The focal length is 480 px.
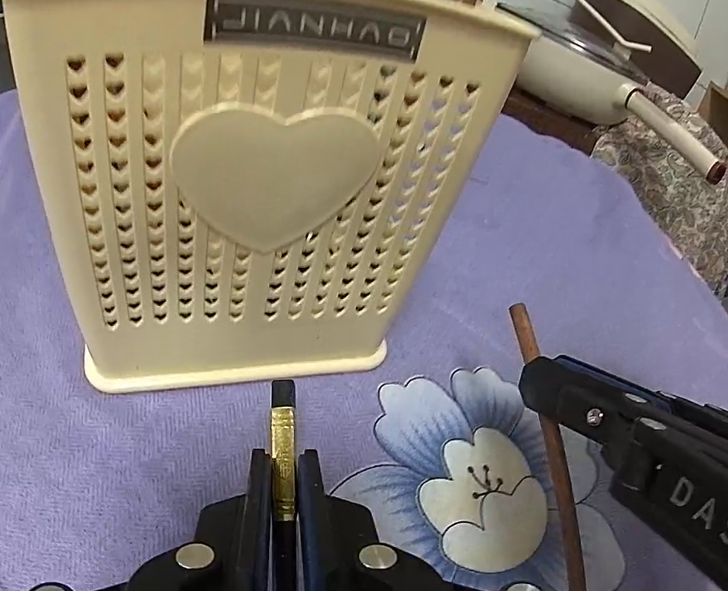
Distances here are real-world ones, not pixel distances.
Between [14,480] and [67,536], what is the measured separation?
0.102 ft

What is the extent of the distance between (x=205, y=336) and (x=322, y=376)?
0.057m

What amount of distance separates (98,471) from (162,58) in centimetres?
13.8

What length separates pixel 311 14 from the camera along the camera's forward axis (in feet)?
0.311

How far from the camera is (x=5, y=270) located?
19.3 centimetres

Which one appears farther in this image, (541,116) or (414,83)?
(541,116)

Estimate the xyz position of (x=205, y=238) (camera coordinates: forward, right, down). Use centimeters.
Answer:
(13.4, -4.6, -1.7)

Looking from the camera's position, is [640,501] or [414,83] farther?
[414,83]

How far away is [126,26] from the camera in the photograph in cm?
8.2

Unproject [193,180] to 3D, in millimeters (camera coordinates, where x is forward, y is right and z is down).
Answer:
(117, -43, -31)

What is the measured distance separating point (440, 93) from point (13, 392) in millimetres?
189

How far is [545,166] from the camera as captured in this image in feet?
1.449

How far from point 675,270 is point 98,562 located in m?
0.457

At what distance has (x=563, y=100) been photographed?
64.9cm

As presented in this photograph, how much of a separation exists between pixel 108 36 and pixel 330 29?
5.0cm

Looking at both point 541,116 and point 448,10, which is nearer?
point 448,10

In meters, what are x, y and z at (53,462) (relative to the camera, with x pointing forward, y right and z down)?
(0.139, -0.111, 0.060)

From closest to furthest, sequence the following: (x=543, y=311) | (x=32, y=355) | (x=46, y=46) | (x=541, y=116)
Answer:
(x=46, y=46), (x=32, y=355), (x=543, y=311), (x=541, y=116)

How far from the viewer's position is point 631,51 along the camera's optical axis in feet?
2.080

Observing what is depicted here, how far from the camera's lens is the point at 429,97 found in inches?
4.79

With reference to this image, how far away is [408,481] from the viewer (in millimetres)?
177

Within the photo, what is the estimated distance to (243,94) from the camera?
0.105 meters

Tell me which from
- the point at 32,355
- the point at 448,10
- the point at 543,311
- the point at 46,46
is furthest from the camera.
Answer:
the point at 543,311
